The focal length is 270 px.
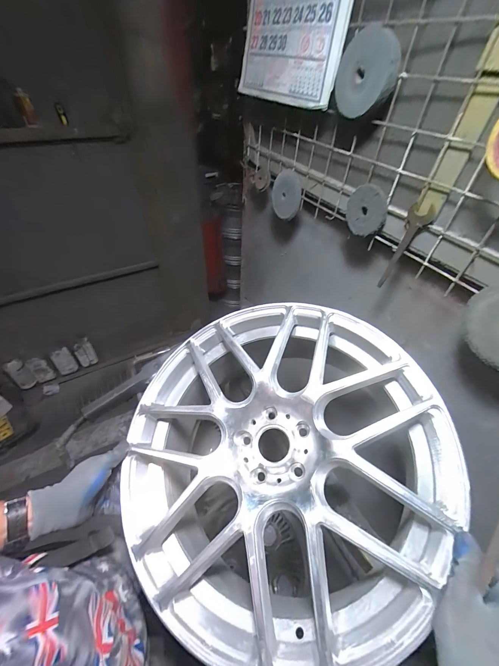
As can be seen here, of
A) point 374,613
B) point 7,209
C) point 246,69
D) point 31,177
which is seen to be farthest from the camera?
point 7,209

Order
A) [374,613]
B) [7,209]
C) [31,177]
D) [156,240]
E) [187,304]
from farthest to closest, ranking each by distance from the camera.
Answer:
1. [187,304]
2. [156,240]
3. [7,209]
4. [31,177]
5. [374,613]

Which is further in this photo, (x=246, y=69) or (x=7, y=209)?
(x=7, y=209)

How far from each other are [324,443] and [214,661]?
0.29 meters

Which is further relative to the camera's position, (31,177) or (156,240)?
(156,240)

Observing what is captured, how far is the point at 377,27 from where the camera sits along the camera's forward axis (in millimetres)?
381

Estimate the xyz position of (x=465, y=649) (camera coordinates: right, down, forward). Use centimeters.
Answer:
(19.9, 29.3, 25.4)

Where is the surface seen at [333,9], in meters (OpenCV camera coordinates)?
(0.128, -0.490, 0.417)

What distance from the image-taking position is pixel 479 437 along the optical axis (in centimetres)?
50.9

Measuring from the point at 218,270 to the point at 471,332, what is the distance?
4.947 feet

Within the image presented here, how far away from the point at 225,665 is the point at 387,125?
2.503 ft

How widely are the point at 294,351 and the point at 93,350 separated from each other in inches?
44.64

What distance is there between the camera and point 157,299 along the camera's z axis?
6.197ft

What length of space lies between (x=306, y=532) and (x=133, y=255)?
5.353 ft

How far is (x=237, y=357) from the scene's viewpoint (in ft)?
1.72

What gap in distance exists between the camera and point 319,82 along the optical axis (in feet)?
1.56

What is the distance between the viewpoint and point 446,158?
38.0 centimetres

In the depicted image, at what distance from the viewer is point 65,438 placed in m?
0.63

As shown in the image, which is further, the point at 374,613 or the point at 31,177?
the point at 31,177

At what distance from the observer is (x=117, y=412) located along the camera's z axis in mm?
1348

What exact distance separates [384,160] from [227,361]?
0.47 metres

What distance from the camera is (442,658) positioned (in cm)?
25.8

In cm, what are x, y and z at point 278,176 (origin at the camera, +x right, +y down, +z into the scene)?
(7.0, -37.5, 66.0)
